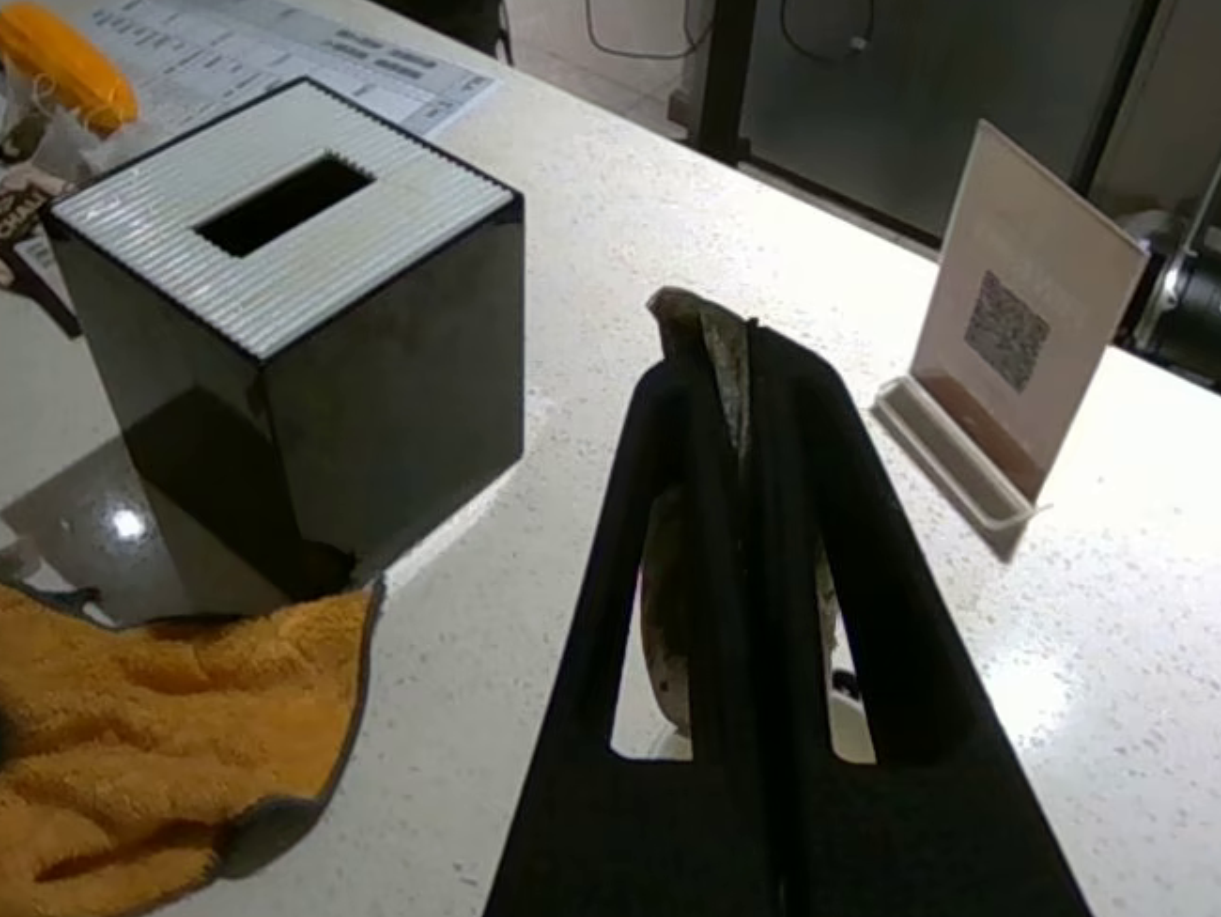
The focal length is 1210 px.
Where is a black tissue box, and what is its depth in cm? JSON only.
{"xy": [295, 252], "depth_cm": 46.5}
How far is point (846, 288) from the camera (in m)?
0.699
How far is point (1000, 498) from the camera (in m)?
0.592
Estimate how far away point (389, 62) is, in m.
0.862
